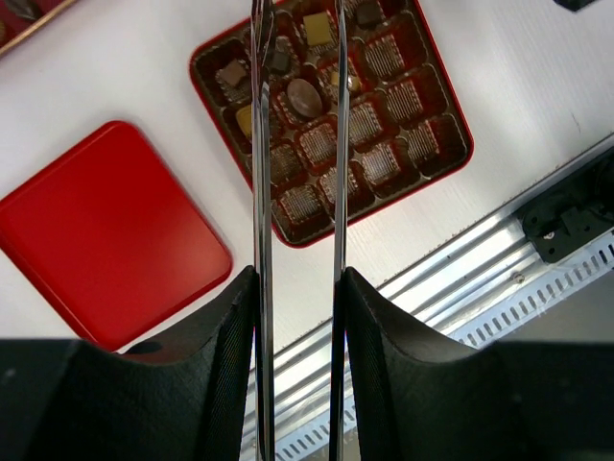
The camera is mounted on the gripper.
- Moving the gripper left: does that take it toward the red lid? Yes or no?
- Yes.
- If the tan square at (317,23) stays put, which way does the red lid go to reach it, right or left?
- Right.
- Does forward motion of 8 centimeters put the gripper's fingertips on the far side of the point level with the red lid? Yes or no?
- No.
- On screen, relative to the tan square, is the red lid up or down?
- Down.
